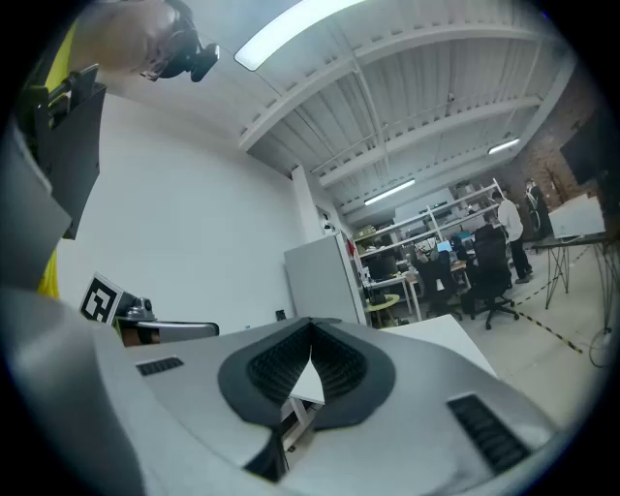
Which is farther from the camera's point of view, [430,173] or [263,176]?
[430,173]

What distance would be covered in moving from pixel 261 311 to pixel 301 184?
182.2 cm

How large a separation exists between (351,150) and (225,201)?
2.12m

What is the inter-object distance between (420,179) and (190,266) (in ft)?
15.05

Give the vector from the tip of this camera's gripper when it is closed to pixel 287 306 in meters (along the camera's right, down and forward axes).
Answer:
(-0.203, 0.513, 1.155)

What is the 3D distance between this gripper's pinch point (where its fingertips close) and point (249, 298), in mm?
1052

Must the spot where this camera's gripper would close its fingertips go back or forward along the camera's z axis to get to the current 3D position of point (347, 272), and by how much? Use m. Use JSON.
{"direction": "forward", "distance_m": 0.950}

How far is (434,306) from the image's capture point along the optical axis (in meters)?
2.13

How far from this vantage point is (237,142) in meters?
1.43

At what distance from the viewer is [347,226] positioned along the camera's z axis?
4248 millimetres

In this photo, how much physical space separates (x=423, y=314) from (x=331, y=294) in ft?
7.62

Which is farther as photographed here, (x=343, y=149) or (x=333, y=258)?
(x=343, y=149)

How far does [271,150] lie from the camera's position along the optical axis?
1807 millimetres

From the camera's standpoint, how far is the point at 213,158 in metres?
1.09

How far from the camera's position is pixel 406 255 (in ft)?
8.71

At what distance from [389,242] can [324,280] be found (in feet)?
11.09

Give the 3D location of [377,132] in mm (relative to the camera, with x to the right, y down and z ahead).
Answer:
(1012, -1696, 1776)

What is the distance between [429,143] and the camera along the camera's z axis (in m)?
2.06

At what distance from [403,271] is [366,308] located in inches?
106.98

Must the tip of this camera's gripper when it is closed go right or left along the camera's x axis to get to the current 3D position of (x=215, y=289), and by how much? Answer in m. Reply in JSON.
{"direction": "left", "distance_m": 0.597}

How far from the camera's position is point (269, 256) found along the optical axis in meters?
1.32

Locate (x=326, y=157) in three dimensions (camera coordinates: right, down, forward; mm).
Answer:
(275, -1437, 2200)

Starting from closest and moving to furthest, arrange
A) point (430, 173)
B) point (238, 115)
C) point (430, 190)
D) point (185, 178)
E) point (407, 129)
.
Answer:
point (185, 178) → point (238, 115) → point (407, 129) → point (430, 173) → point (430, 190)

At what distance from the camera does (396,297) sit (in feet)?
5.09

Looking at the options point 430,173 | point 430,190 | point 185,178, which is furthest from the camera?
point 430,190

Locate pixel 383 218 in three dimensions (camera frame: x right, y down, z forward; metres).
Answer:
(2.429, -0.867, 4.549)

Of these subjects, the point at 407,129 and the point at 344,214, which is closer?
the point at 407,129
